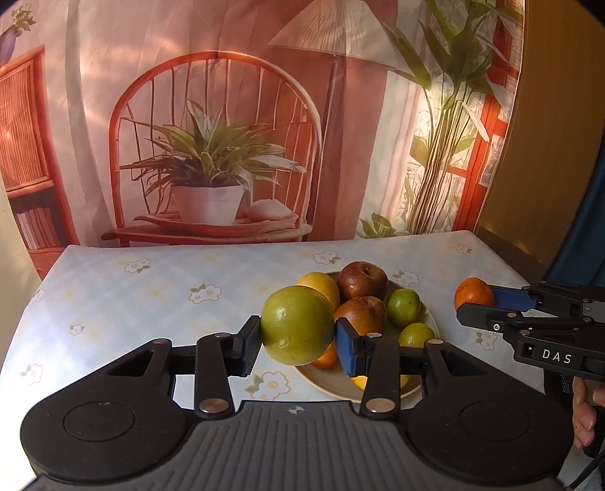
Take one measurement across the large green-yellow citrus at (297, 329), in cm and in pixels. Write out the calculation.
Actual span ≈ 3.9 cm
Endpoints: (294, 285), (300, 365)
Span in pixels = √((300 − 294)² + (365 − 285)²) = 80 px
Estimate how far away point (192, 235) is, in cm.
53.4
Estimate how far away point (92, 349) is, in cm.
26.4
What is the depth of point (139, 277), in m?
0.371
